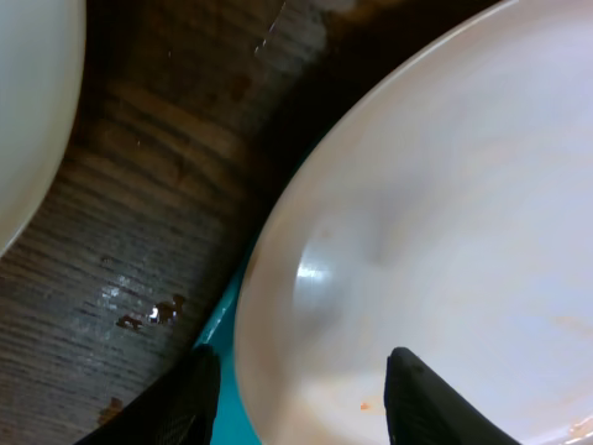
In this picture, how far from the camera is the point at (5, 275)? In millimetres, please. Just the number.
124
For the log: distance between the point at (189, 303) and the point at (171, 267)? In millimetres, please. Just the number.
14
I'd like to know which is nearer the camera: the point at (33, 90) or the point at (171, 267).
point at (33, 90)
